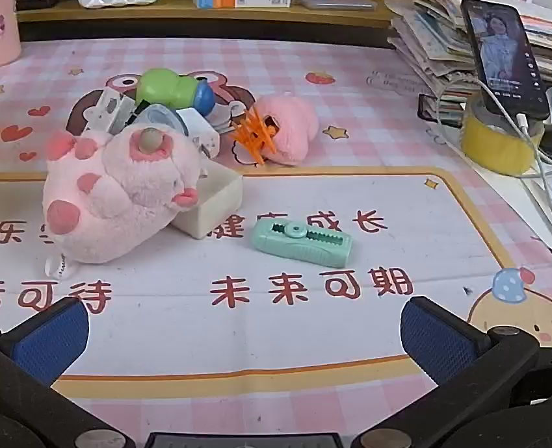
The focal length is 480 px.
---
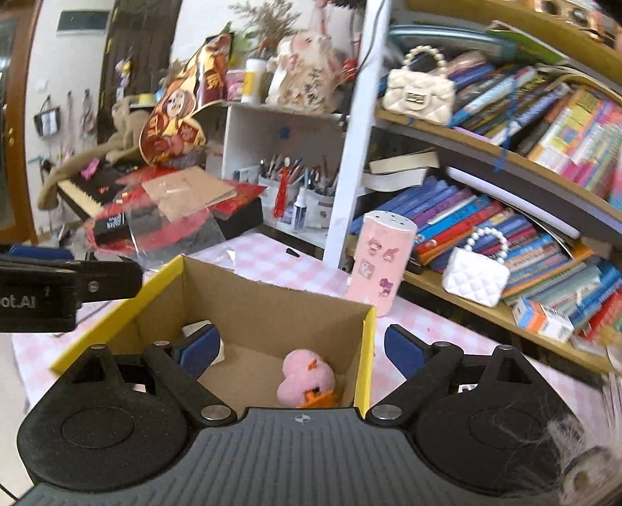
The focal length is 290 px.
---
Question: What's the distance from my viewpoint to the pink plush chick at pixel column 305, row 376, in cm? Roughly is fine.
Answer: 29 cm

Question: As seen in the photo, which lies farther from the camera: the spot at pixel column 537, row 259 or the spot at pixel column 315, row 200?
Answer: the spot at pixel column 315, row 200

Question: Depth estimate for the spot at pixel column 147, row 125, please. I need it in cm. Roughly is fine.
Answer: 75 cm

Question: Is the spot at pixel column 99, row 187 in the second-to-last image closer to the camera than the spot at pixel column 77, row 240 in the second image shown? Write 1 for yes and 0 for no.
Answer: 1

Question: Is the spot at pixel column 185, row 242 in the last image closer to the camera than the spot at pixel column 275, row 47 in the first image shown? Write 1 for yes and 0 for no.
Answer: 1

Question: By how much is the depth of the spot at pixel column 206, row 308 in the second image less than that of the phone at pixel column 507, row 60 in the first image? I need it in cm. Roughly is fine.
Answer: 10 cm

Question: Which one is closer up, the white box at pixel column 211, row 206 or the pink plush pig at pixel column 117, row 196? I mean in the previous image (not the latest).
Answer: the pink plush pig

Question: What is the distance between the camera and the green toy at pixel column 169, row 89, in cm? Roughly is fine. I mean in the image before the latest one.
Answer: 44 cm

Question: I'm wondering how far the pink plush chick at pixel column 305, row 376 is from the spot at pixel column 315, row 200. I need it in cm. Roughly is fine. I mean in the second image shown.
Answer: 53 cm

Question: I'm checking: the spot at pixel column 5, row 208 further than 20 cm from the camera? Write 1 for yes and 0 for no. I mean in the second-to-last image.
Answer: 1

